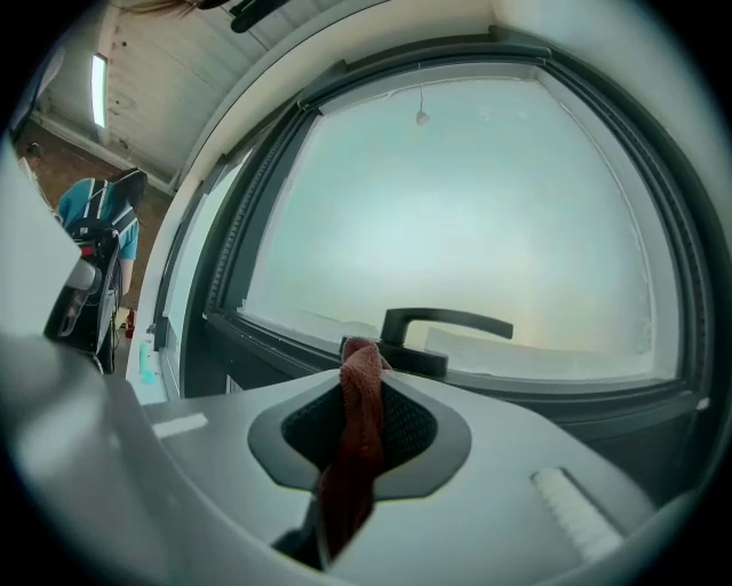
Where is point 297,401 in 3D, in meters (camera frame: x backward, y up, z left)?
(-0.061, -0.047, 0.028)

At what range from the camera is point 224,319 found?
287 millimetres

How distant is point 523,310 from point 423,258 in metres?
0.133

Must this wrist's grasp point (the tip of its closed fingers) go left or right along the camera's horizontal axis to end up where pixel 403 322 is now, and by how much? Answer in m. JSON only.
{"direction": "right", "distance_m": 0.044}

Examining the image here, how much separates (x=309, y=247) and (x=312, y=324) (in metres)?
0.145

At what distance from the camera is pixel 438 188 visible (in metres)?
0.230

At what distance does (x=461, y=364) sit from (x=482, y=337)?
0.037 meters

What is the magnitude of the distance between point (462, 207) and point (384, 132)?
286 mm

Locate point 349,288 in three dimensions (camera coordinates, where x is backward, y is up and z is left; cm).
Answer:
(-25.2, -0.2, 2.5)

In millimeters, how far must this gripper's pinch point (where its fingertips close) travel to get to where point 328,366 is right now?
73

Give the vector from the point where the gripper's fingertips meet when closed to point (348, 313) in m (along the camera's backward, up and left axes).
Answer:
(-0.136, 0.017, 0.019)

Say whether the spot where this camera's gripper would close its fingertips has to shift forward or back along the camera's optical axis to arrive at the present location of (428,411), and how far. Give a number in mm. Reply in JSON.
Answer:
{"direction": "back", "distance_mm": 48}

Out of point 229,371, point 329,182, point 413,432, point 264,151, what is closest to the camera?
point 413,432

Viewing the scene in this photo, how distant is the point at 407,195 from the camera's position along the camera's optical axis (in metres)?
0.250

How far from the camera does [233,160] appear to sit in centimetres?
128.9

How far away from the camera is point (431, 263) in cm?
20.9

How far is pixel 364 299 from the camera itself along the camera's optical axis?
0.237m

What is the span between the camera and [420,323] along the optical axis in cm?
19.6

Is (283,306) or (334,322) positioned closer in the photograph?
(334,322)

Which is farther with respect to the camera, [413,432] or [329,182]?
[329,182]

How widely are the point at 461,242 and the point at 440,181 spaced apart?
4.36 inches

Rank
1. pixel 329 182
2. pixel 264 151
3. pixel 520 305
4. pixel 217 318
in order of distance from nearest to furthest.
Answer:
pixel 520 305 → pixel 217 318 → pixel 329 182 → pixel 264 151

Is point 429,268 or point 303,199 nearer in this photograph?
point 429,268

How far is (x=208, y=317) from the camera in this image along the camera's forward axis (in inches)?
11.44

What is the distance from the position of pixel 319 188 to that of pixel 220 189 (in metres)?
1.509

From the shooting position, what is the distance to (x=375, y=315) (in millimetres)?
223

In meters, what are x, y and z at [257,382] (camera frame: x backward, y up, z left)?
(-0.203, -0.135, 0.153)
